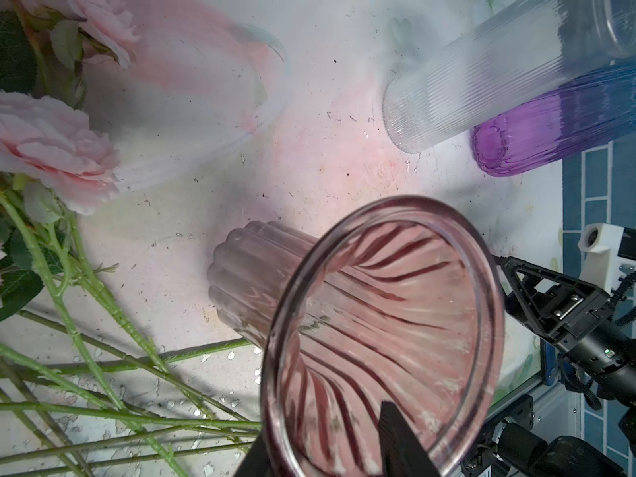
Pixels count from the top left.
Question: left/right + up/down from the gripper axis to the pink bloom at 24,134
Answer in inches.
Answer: Left 6.4 inches, then up 3.1 inches

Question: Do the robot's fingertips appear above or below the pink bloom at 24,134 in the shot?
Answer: Below

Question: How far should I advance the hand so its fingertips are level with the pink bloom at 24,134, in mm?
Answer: Roughly 90 millimetres

